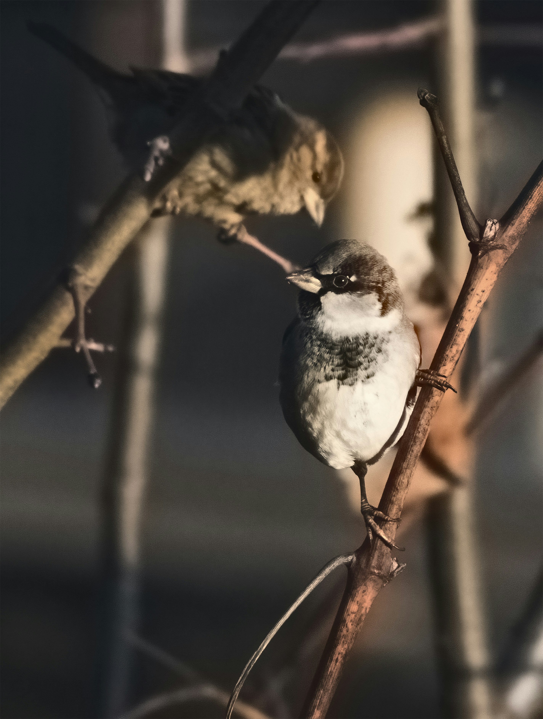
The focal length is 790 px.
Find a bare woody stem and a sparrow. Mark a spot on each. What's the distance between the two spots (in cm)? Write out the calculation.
Bare woody stem: pixel (450, 166), depth ≈ 21.4 cm
Sparrow: pixel (229, 155), depth ≈ 31.1 cm
Offset in the image plane ≈ 7.1 cm
Depth offset = 31.1 - 21.4 = 9.7 cm
Straight-line distance = √(offset in the image plane² + depth offset²) = √(7.1² + 9.7²) = 12.0 cm
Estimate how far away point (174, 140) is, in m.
0.29
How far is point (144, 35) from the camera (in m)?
0.36
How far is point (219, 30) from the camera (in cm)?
35.9
